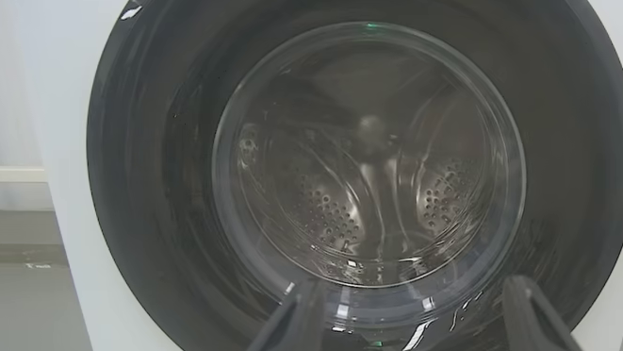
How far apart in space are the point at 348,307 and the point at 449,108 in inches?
9.89

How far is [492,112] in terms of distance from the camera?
1.391ft

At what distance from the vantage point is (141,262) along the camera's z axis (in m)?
0.476

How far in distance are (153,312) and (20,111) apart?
51.99 inches

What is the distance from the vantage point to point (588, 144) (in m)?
0.385

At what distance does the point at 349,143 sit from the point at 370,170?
1.42 inches

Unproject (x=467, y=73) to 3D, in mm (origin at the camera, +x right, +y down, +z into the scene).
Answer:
(141, -94, 417)

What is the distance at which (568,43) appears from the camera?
36.6 centimetres

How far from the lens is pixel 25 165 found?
63.92 inches

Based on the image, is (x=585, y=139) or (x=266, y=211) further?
(x=266, y=211)

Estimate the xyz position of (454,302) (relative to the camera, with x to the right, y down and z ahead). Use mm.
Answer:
(161, 144, 493)

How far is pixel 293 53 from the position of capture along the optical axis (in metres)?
0.440

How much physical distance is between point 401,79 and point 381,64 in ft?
0.077

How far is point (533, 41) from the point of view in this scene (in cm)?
37.8

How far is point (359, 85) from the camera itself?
1.483ft

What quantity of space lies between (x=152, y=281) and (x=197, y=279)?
0.042 m

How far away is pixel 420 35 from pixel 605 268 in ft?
0.948

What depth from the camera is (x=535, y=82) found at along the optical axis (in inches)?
15.41

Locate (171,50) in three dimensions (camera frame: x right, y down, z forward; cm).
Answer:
(-11.0, -9.9, 42.4)

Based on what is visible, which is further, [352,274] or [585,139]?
[352,274]
